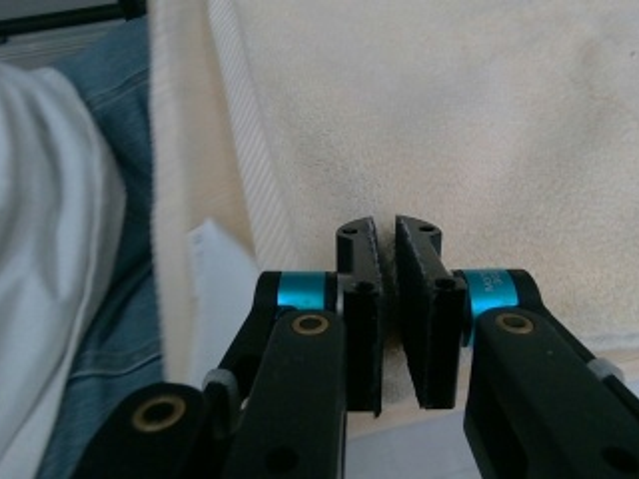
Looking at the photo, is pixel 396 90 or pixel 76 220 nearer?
pixel 396 90

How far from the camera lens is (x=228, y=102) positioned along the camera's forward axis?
0.188 meters

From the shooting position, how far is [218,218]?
0.169 m

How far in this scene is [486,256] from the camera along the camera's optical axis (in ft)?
0.483

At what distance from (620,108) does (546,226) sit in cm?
7.1

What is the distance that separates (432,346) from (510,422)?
2.5 centimetres

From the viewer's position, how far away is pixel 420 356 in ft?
0.282

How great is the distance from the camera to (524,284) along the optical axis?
0.264ft

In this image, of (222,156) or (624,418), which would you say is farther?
(222,156)

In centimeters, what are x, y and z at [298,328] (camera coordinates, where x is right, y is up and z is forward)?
(-0.3, -1.4, 6.9)

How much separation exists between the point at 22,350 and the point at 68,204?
83mm

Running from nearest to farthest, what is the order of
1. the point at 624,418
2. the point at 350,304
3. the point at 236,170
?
the point at 624,418 → the point at 350,304 → the point at 236,170

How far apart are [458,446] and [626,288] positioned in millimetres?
74

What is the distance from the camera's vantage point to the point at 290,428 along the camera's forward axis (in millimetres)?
51

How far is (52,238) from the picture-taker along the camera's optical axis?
0.779 ft

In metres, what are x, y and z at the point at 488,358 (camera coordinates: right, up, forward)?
(0.026, -0.018, 0.065)

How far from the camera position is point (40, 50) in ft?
4.181

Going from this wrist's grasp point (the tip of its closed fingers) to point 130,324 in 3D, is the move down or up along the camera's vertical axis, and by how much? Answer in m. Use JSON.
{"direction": "down", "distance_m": 0.040}

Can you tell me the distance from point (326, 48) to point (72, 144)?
0.572 ft

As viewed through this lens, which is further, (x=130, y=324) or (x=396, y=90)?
(x=130, y=324)

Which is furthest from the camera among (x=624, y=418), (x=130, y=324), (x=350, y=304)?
(x=130, y=324)

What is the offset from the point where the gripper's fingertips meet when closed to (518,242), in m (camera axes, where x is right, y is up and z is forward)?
(0.056, 0.005, 0.038)

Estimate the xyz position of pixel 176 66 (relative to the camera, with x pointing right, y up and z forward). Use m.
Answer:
(-0.068, 0.083, 0.211)

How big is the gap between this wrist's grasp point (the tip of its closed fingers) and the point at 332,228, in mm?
46

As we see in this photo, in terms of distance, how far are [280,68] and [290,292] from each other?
13.7cm

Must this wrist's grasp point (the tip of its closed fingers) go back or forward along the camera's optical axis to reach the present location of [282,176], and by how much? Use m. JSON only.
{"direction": "forward", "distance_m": 0.055}

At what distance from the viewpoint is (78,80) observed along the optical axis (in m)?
0.341
